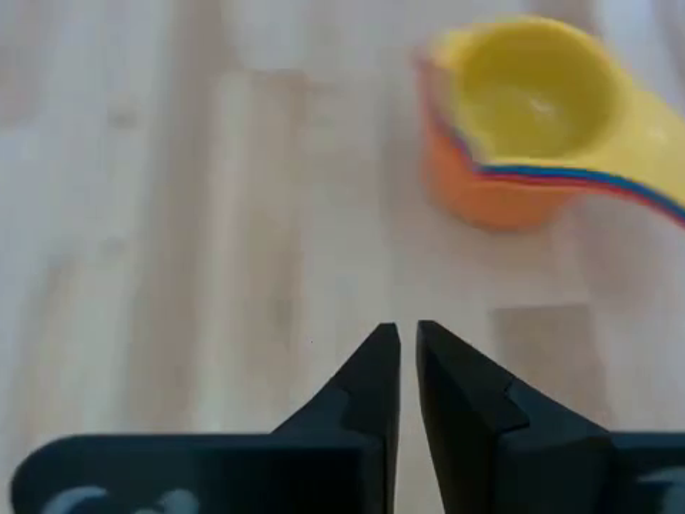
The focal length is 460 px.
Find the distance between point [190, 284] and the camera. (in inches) 8.9 in
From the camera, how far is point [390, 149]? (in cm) 25.3 cm
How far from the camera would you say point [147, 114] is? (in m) 0.270 m
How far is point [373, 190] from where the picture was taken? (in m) 0.243 m
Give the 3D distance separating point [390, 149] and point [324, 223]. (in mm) 57 mm
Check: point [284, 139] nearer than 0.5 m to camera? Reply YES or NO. YES
